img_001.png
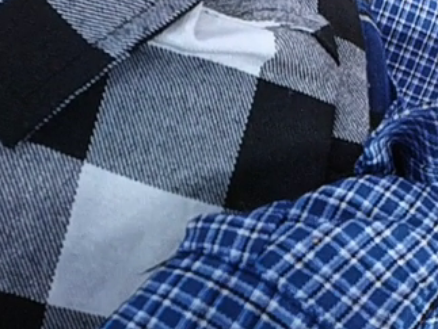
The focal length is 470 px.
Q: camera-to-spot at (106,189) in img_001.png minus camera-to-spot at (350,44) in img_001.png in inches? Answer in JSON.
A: {"estimate_in": -1.8}
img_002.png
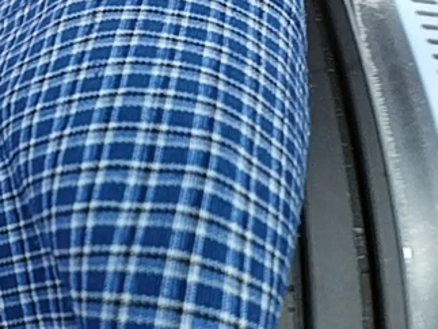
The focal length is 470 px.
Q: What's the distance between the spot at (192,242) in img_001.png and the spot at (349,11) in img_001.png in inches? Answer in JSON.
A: {"estimate_in": 4.2}
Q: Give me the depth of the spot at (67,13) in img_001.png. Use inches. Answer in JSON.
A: {"estimate_in": 4.1}
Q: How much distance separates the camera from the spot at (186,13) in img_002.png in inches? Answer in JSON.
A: {"estimate_in": 3.8}
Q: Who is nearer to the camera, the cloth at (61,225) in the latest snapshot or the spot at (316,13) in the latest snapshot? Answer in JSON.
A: {"estimate": "cloth at (61,225) in the latest snapshot"}
